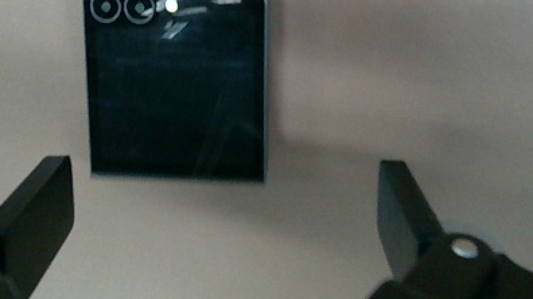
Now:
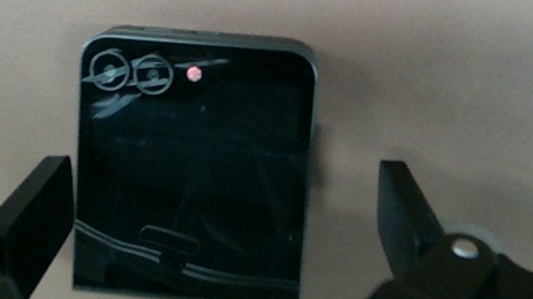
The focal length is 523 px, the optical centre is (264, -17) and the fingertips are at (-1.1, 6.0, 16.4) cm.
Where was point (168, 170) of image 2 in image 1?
[157, 81]
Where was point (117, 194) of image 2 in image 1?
[119, 102]
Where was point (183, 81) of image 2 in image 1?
[163, 12]
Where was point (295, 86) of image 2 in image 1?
[250, 14]
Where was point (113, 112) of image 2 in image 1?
[111, 39]
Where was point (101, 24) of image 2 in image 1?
out of view
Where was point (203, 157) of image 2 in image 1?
[184, 69]
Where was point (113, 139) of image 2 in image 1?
[113, 60]
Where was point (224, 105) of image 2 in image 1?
[195, 30]
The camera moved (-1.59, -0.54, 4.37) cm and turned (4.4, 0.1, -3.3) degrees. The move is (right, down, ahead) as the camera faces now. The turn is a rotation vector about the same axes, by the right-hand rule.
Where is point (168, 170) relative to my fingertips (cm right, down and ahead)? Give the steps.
Match in image 1: (157, 81)
Lens distortion: small
Corrected for the turn = (157, 81) rotated by (-4.4, -0.1, 3.3) degrees = (147, 117)
Disparity in y = 117 - 170 = -53 px
Pixels from centre = 117 - (-17) = 134 px
Depth = (focal length · move down - pixels from centre · move ahead) / disparity = (523 · (-0.54) - 134 · 4.37) / (-53) = (-282.42 - 585.58) / (-53) = -868 / (-53) = 16.4 cm
Right of the camera = (x - centre x) · depth / focal length = (168 - 264) · 16.4 / 523 = -3.0 cm
Down from the camera = (y - centre y) · depth / focal length = (170 - (-17)) · 16.4 / 523 = 5.9 cm
From the fingertips = (right, down, depth) - fingertips = (-3.0, 5.9, 16.4) - (-1.1, 6.0, 16.4) = (-1.9, -0.1, 0.0) cm
Would the fingertips close on that exact spot? yes
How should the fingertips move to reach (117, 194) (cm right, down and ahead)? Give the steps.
Match in image 1: (119, 102)
Lens distortion: small
Corrected for the turn = (119, 102) rotated by (-4.4, -0.1, 3.3) degrees = (107, 136)
Disparity in y = 136 - 194 = -58 px
Pixels from centre = 136 - (-17) = 153 px
Depth = (focal length · move down - pixels from centre · move ahead) / disparity = (523 · (-0.54) - 153 · 4.37) / (-58) = (-282.42 - 668.61) / (-58) = -951.03 / (-58) = 16.4 cm
Right of the camera = (x - centre x) · depth / focal length = (117 - 264) · 16.4 / 523 = -4.6 cm
Down from the camera = (y - centre y) · depth / focal length = (194 - (-17)) · 16.4 / 523 = 6.6 cm
From the fingertips = (right, down, depth) - fingertips = (-4.6, 6.6, 16.4) - (-1.1, 6.0, 16.4) = (-3.5, 0.6, 0.0) cm
Would the fingertips close on that exact spot? maybe
